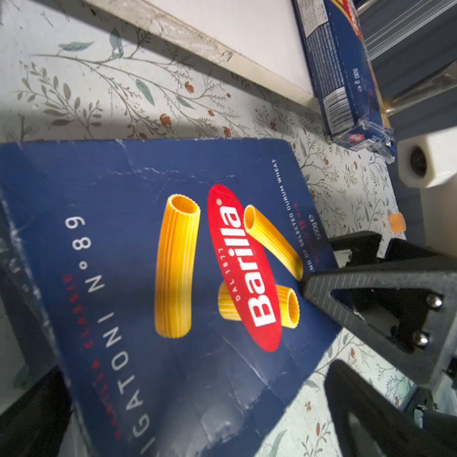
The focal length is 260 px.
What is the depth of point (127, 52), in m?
0.213
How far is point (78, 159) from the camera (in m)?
0.095
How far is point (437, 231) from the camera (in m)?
0.180
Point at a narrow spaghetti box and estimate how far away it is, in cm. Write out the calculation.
Location: (341, 70)
Edges: (314, 89), (372, 71)
Size in the image = sqrt((372 - 314)^2 + (89 - 71)^2) = 61 px
Real size: about 5.9 cm
Distance from the camera = focal length * real size / size in the image = 260 * 5.9 / 61 = 25.1 cm
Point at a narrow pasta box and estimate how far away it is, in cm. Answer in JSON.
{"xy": [155, 245], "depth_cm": 10.6}
